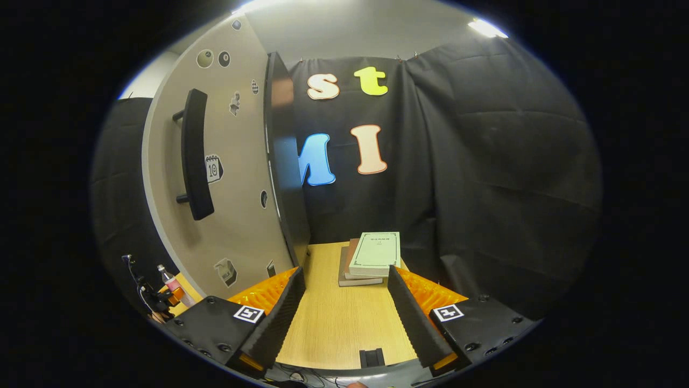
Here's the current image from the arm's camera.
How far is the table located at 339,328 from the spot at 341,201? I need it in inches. Around 25 in, point to point.
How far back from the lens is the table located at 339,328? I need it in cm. About 34 cm from the camera.
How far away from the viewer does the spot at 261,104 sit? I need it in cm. I'd estimate 31 cm.
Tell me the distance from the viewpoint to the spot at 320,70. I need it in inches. Looks like 27 in.
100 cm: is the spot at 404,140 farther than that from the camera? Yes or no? No.
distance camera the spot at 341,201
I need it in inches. 33 in from the camera.
